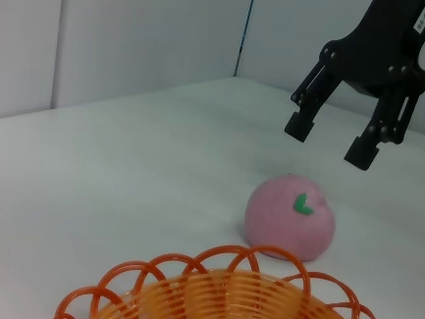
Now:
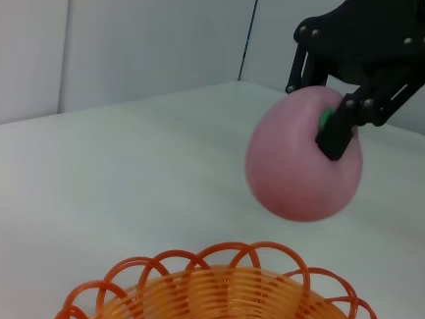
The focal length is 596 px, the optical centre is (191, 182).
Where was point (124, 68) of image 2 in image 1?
[118, 63]
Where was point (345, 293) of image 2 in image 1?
[347, 299]
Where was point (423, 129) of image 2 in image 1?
[420, 127]
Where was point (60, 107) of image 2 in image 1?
[53, 102]
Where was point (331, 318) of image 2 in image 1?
out of view
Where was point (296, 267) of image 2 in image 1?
[296, 271]
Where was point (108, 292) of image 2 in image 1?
[102, 298]
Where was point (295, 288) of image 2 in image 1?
[295, 293]
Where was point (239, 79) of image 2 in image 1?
[235, 75]
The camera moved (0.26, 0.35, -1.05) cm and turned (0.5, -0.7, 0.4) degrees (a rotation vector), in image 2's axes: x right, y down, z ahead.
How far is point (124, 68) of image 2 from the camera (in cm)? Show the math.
In image 1: (118, 63)
Lens distortion: small
Without the rotation = (118, 63) rotated by (-0.5, 0.7, -0.4) degrees = (125, 69)
Disparity in x = 125 - 124 = 1 px, too small to triangulate
Depth ~ 66.0 cm
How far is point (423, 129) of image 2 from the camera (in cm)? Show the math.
In image 1: (420, 127)
Lens distortion: small
Without the rotation = (420, 127) rotated by (-0.5, 0.7, -0.4) degrees = (428, 130)
Disparity in x = 428 - 423 = 5 px, too small to triangulate
Depth ~ 80.0 cm
